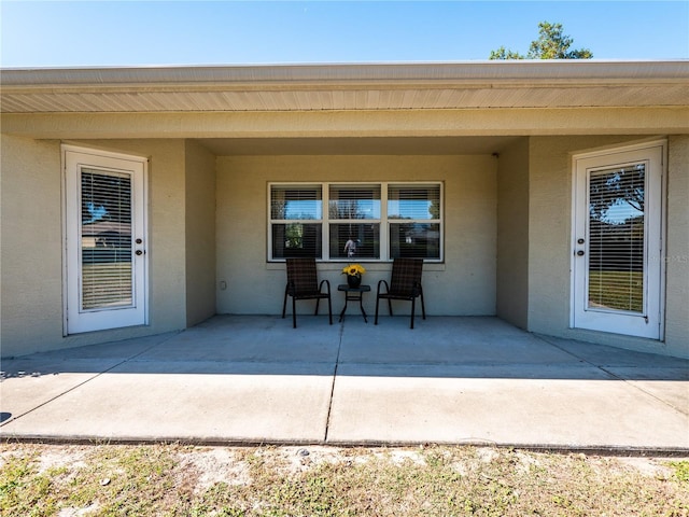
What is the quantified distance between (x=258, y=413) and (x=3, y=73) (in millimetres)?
3306

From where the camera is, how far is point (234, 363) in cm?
320

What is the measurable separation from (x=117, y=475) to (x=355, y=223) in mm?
4326

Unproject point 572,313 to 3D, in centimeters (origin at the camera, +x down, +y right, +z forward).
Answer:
(66, 273, 411)

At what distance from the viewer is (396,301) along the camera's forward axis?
17.6 feet

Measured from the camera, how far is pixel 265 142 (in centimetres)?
467

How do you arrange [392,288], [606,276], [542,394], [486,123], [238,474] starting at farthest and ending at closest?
[392,288] > [606,276] > [486,123] > [542,394] > [238,474]

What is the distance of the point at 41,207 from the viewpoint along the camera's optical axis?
3.53 meters

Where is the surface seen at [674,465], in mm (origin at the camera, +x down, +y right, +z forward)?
(1057, 1682, 1751)

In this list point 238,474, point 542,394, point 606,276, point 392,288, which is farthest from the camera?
point 392,288

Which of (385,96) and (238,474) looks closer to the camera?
(238,474)

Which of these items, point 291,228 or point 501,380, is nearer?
point 501,380

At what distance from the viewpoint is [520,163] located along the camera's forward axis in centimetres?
450

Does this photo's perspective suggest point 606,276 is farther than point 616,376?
Yes

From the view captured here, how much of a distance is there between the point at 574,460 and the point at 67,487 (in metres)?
2.49

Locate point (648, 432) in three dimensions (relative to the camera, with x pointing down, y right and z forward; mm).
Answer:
(1013, 1773, 2002)

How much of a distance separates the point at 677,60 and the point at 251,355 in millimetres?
4256

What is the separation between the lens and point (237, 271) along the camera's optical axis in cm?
543

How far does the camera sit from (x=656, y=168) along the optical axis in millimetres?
3568

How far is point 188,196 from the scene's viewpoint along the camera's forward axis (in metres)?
4.47

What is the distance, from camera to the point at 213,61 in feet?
8.89

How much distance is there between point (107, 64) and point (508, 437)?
12.7 ft

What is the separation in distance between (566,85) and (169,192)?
14.1 feet
